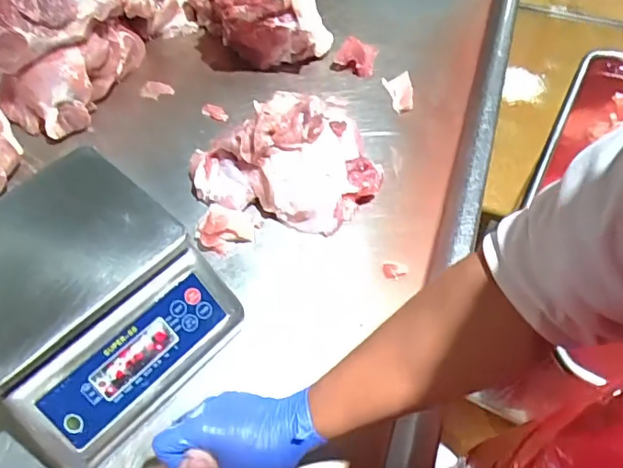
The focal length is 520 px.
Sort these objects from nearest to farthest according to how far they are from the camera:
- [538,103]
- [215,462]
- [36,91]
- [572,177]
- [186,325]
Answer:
[572,177], [215,462], [186,325], [36,91], [538,103]

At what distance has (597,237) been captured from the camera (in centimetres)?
26.7

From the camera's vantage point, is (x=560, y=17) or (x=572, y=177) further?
(x=560, y=17)

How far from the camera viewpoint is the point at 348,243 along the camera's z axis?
0.657 metres

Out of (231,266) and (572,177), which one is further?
(231,266)

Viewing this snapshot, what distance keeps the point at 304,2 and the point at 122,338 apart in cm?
54.2

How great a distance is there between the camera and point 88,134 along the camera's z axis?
76.6 cm

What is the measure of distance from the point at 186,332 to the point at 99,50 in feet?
1.484

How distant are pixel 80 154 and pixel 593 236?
507 millimetres

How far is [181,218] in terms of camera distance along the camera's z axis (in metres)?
0.685

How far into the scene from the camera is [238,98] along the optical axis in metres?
0.798

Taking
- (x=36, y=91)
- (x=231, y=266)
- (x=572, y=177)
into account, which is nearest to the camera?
(x=572, y=177)

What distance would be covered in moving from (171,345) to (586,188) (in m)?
0.399

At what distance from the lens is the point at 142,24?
85.1cm

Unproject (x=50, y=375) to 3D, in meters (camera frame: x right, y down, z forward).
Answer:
(-0.235, 0.127, 0.471)

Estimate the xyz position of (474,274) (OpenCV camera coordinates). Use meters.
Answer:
(0.112, 0.028, 0.359)

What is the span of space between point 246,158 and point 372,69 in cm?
30.8

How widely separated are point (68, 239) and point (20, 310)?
0.265 ft

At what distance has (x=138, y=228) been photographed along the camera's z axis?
1.727 ft

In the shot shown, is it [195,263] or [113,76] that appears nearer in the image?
[195,263]

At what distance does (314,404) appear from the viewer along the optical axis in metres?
0.421

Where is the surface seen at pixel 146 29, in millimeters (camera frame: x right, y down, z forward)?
(-270, -336, 859)

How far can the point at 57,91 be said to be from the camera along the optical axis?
72.1cm
